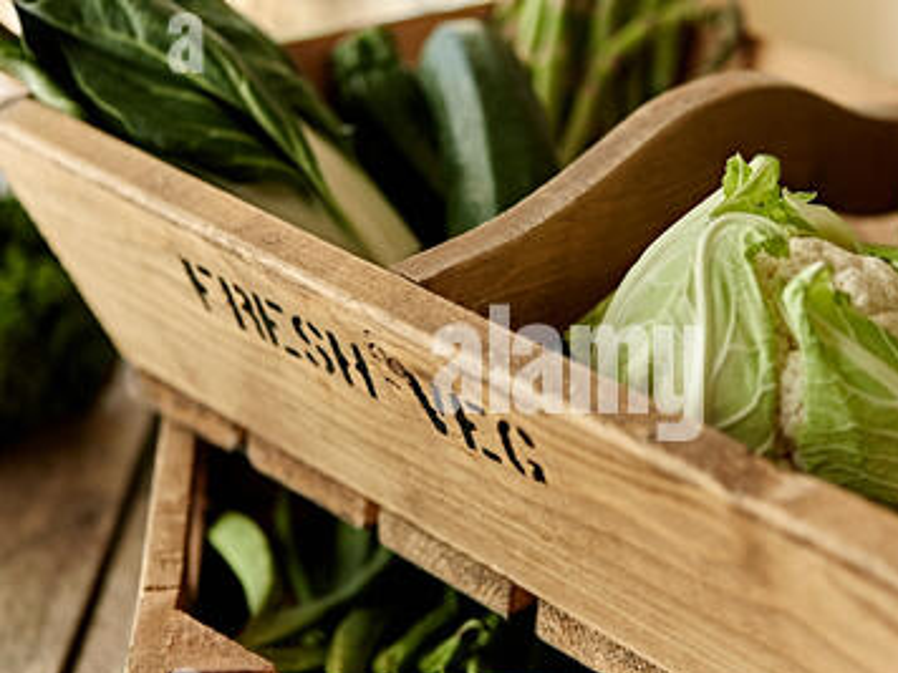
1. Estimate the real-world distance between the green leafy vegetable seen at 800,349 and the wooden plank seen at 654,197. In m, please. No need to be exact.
0.18 meters
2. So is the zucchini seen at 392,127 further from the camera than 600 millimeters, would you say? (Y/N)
Y
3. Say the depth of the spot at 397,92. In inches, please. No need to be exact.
45 inches
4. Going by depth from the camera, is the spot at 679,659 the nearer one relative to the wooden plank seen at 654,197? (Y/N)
Y
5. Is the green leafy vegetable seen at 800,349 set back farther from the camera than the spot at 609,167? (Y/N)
N
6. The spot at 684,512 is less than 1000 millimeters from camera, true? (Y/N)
Y
